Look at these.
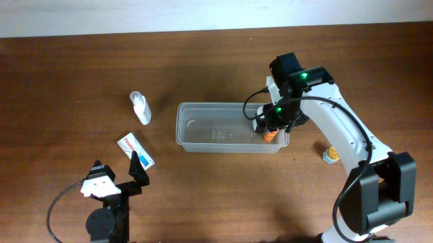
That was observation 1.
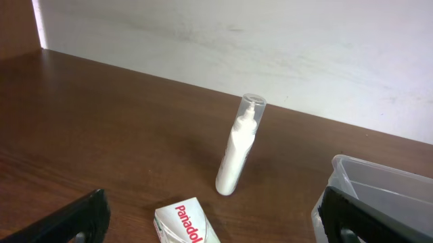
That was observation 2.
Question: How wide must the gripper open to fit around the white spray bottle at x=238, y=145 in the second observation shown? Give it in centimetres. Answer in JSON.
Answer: {"result_cm": 2.8}

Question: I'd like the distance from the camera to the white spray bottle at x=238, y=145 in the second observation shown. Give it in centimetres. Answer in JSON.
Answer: {"result_cm": 26.5}

